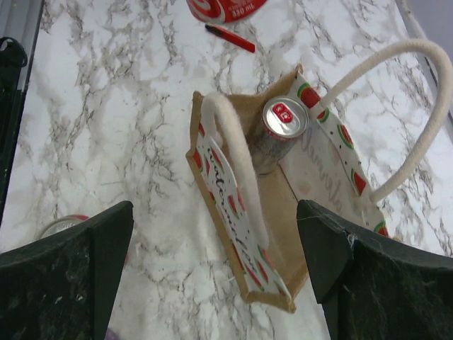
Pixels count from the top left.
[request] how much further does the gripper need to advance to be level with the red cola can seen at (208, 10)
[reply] 12.4cm forward.
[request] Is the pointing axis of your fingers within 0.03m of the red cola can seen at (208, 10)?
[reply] No
